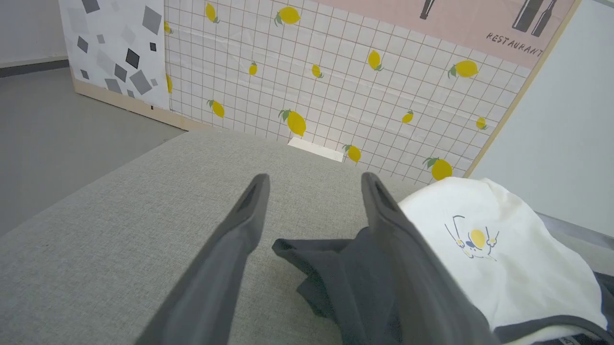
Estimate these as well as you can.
[INFO] point (231, 155) distance from lens: 37 cm.
[INFO] camera-to-point (272, 270) distance: 21 cm.
[INFO] farther of point (232, 133) and point (214, 86): Point (214, 86).
[INFO] point (440, 172) vs point (340, 214) farther: Point (440, 172).
[INFO] range to point (421, 149): 88 cm.
